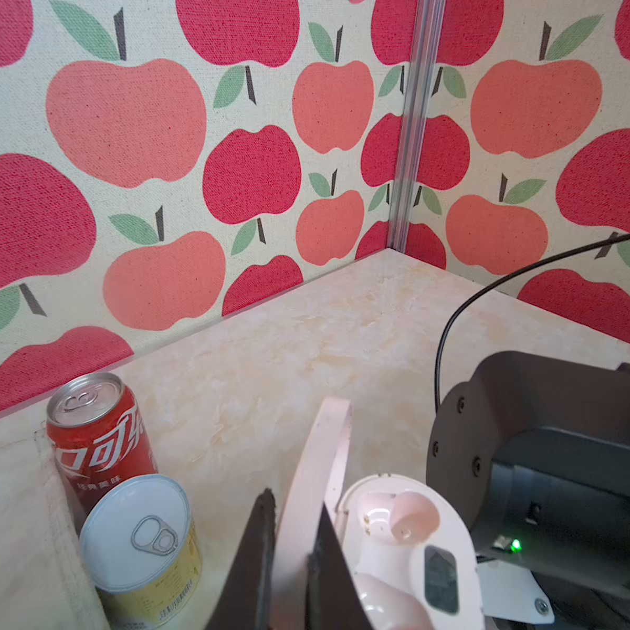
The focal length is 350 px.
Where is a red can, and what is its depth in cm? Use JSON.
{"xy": [97, 436], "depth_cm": 25.7}
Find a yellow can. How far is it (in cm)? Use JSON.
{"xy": [139, 536], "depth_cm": 24.3}
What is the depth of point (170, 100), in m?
0.449
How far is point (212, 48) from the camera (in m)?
0.459
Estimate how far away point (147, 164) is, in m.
0.456
